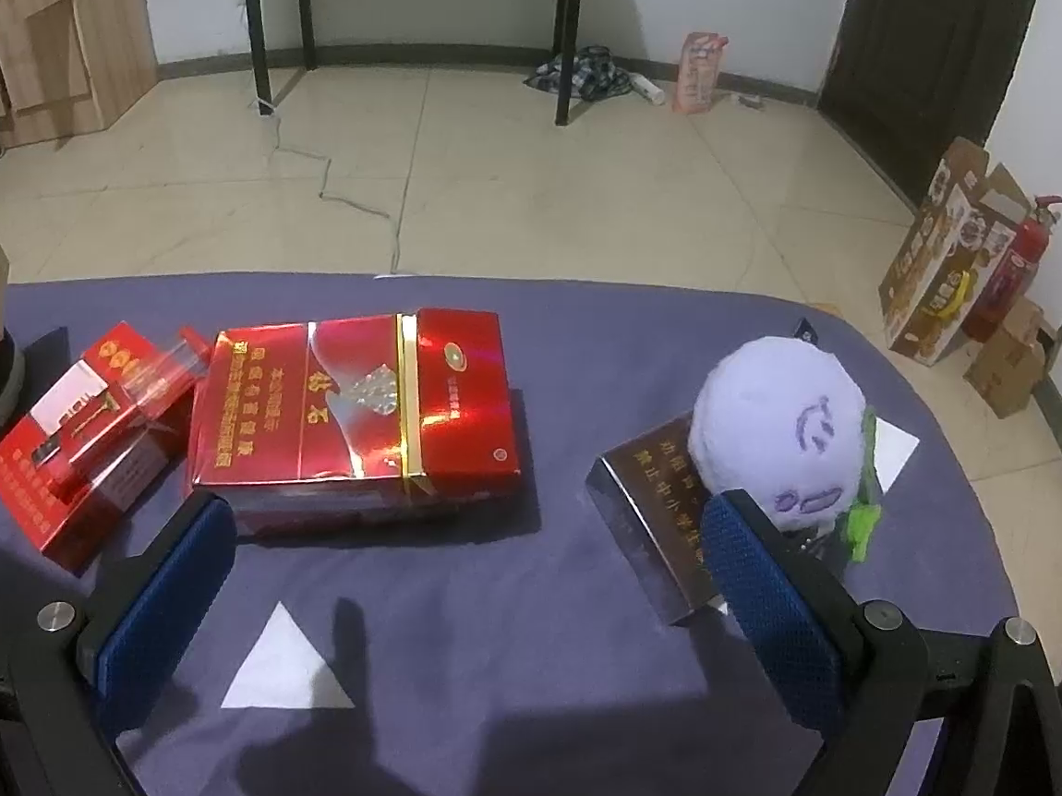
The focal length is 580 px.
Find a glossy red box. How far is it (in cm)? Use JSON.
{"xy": [359, 418], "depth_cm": 16.5}
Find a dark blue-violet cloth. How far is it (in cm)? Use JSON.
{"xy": [534, 740], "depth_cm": 14.6}
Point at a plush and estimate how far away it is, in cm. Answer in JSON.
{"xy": [780, 415], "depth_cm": 14.1}
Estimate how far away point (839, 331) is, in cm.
28.7
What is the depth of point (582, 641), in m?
0.169
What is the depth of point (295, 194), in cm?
128.7
